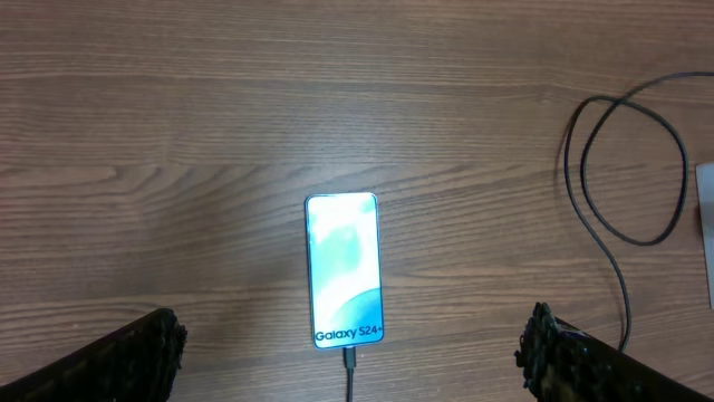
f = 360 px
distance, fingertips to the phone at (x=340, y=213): 28.5 centimeters.
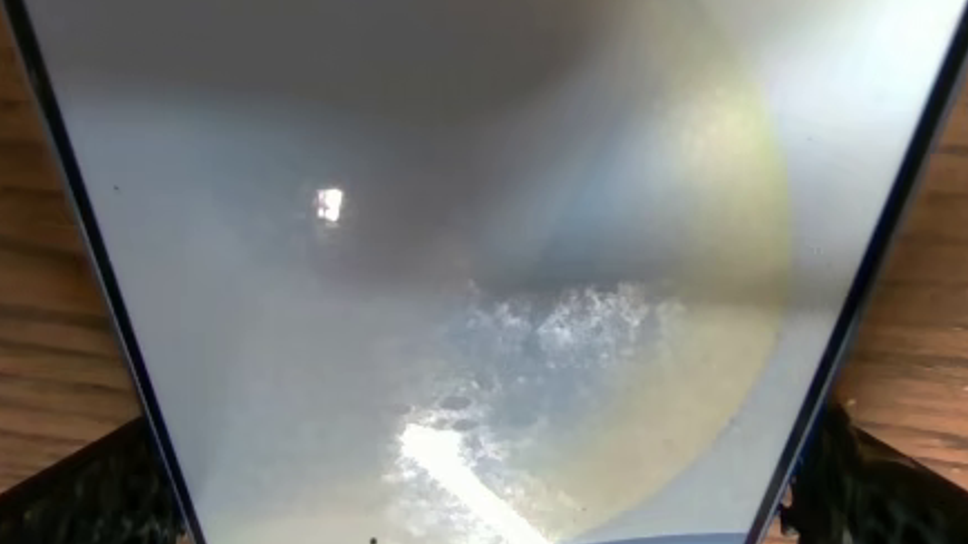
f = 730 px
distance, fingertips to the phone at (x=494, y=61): 5.6 centimeters.
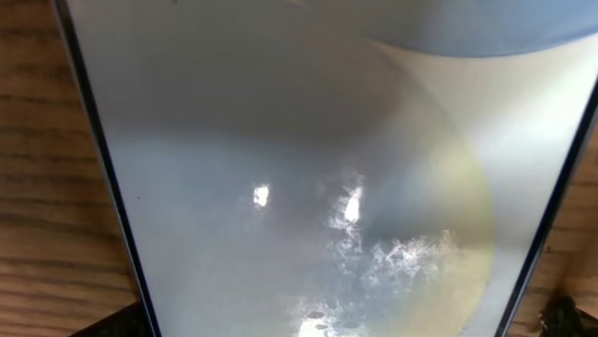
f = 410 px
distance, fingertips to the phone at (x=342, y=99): 5.6 centimeters.
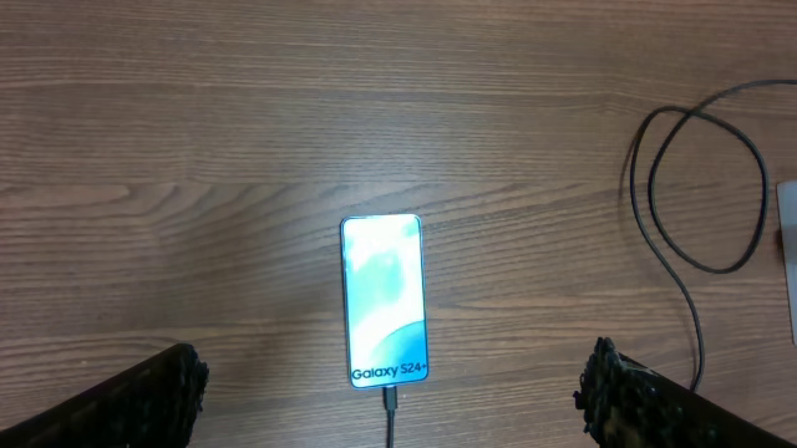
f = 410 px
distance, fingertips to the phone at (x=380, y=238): 28.5 centimeters.
